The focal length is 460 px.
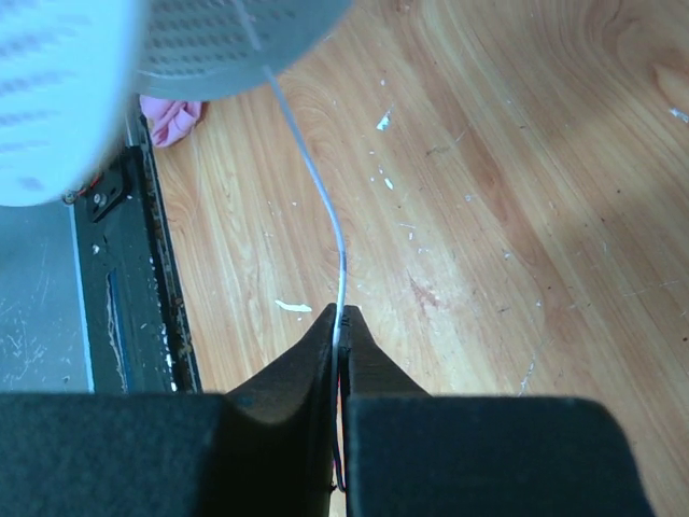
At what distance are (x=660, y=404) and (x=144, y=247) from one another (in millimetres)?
419

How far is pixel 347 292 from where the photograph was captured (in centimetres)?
29.7

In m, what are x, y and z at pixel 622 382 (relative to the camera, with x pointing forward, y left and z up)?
(0.200, -0.124, -0.055)

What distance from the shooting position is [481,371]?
9.40 inches

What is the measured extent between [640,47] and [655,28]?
0.034ft

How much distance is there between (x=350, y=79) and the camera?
12.62 inches

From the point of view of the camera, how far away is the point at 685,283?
0.191 meters

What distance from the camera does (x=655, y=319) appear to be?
0.643 ft

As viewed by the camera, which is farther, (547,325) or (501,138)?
(501,138)

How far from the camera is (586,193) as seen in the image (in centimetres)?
22.0

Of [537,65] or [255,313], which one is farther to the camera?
[255,313]

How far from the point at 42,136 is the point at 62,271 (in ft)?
1.751

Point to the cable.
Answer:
(315,178)

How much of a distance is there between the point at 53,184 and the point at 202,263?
1.021 ft

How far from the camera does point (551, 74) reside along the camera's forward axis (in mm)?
237

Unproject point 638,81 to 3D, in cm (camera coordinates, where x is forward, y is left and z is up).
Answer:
(21.2, -14.0, 8.4)

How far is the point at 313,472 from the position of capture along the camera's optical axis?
65 millimetres

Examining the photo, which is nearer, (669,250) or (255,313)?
(669,250)
